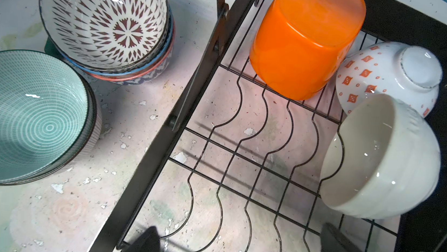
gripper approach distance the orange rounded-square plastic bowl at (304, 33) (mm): 124
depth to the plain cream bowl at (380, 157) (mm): 137
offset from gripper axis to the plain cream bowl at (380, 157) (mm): right 109, up 9
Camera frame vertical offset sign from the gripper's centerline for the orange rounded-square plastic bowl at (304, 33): up
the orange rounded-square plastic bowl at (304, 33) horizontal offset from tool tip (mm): right 64
